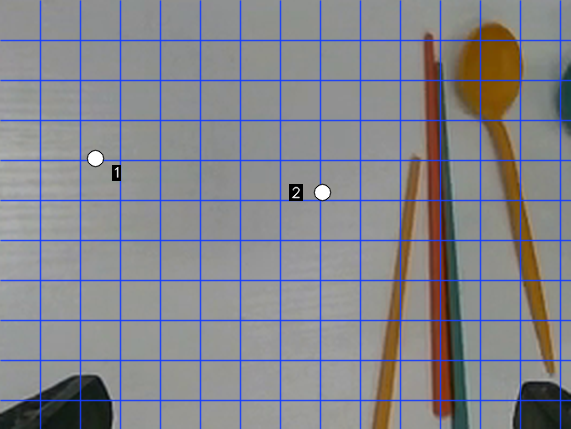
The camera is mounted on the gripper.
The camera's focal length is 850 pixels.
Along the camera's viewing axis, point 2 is 0.393 m out.
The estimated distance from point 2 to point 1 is 0.101 m.
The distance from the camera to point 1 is 0.368 m.
